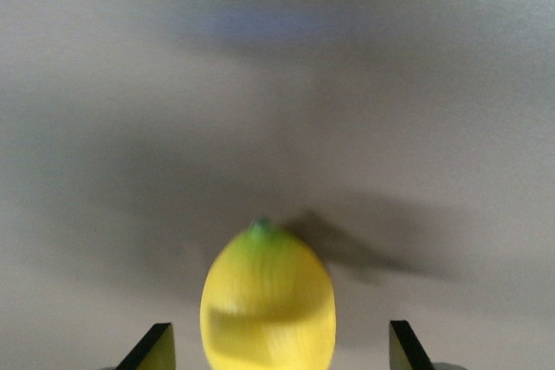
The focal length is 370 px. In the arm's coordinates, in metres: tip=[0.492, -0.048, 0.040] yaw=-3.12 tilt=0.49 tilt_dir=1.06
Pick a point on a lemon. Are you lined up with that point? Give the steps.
Lemon: pixel (267, 300)
Where the gripper would land: (282, 326)
Gap right in the image ≈ -0.001 m
Gap up in the image ≈ 0.026 m
Image right, in the arm's axes = (cos(yaw), sin(yaw)) = (cos(-3.12), sin(-3.12)) = (-1.000, -0.022)
Image up, in the arm's axes = (-sin(yaw), cos(yaw)) = (0.022, -1.000)
Move = gap right × image right + gap up × image up = -0.001 × (-1.000, -0.022) + 0.026 × (0.022, -1.000) = (0.002, -0.026) m
Goal = tip + move = (0.492, -0.048) + (0.002, -0.026) = (0.494, -0.074) m
Distance to move = √(0.002² + (-0.026)²) = 0.026 m
Lined up (within 0.02 m)? 0.026 ≥ 0.02, so no
